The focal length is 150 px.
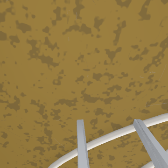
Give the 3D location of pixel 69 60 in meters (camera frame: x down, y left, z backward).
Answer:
(-0.016, 0.010, -0.102)

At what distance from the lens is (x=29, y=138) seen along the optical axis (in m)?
0.133

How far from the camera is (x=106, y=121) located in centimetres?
13.2

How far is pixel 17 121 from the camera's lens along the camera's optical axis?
123 millimetres

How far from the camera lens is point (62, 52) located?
0.099m

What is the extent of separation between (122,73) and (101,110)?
3.5 centimetres

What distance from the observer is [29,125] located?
126 millimetres

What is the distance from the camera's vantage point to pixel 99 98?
0.393ft

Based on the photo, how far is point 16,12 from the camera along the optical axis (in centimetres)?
8.5

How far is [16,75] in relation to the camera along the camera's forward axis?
10.3 cm

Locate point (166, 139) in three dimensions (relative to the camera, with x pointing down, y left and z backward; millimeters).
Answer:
(51, -75, -150)

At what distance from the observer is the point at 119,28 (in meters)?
0.096

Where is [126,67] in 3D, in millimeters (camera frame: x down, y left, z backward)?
(-11, -28, -109)
